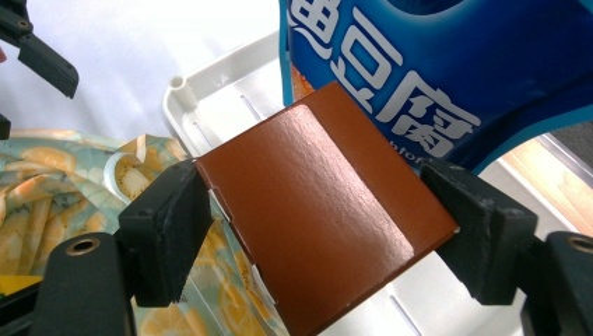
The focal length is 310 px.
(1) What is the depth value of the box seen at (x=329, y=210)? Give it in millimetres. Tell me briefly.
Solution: Around 80 mm.
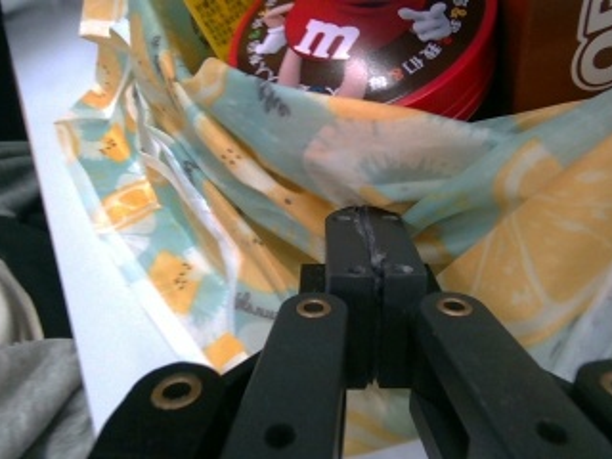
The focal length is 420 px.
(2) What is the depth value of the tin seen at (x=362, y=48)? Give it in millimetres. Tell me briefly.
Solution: Around 90 mm.
